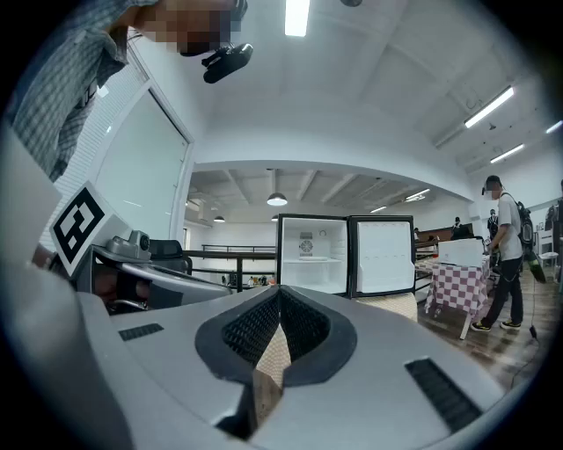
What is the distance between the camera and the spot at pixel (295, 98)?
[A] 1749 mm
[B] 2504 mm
A
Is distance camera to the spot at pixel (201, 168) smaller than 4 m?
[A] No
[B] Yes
B
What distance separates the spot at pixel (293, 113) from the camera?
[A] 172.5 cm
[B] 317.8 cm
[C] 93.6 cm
A
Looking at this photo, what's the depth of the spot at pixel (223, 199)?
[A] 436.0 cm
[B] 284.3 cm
A
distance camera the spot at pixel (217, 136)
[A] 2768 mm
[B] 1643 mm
B
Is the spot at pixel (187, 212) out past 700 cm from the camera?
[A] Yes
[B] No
B
